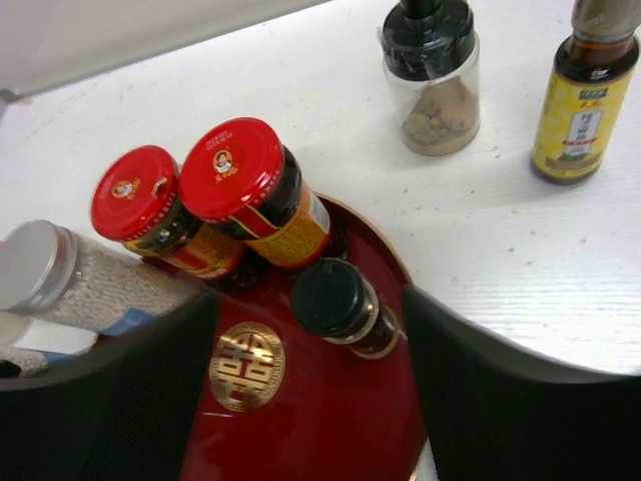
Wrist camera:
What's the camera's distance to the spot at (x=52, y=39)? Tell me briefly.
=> The camera is 600 millimeters from the spot at (x=52, y=39).
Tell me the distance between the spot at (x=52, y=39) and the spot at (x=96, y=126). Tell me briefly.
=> Looks like 189 millimeters.
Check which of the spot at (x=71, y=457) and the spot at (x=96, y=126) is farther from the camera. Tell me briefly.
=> The spot at (x=96, y=126) lies farther out.
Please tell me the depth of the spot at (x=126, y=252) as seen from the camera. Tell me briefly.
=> Estimated at 424 millimeters.
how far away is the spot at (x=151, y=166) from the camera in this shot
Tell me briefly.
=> It's 242 millimeters away.
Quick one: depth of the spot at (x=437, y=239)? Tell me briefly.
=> Roughly 303 millimeters from the viewpoint.
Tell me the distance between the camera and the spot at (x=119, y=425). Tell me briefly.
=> Depth: 78 millimeters.
